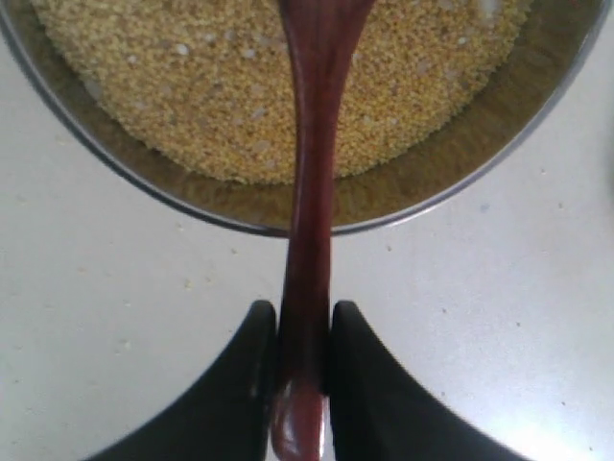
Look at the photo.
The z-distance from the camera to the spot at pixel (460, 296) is 9.3 inches.
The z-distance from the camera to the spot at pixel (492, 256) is 8.9 inches.
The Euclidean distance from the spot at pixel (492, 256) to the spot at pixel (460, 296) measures 1.0 inches.
